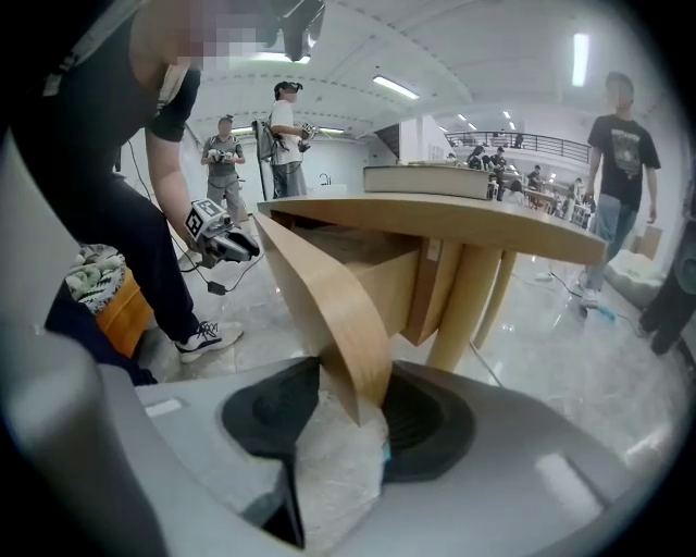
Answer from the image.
Input: Identify whichever of the spot at pixel (479, 372) and the spot at pixel (457, 351) lies farther from the camera.
Output: The spot at pixel (479, 372) is the farther one.
Input: Is the spot at pixel (197, 284) less than 30 inches away from where the picture was taken? True or false?
Output: false
Input: Tell me how far into the scene the spot at pixel (405, 139) sits, measured from the camera.
Output: I'd say 142.7 inches.
Input: Say the depth of the spot at pixel (437, 155).
Output: It's roughly 135.3 inches from the lens.
Input: what is distance of the spot at pixel (375, 192) to the camera
Output: Roughly 8.5 inches from the viewpoint.
Input: Please verify whether the lens is less than 300 inches from the spot at pixel (437, 152). True or false?
Output: true
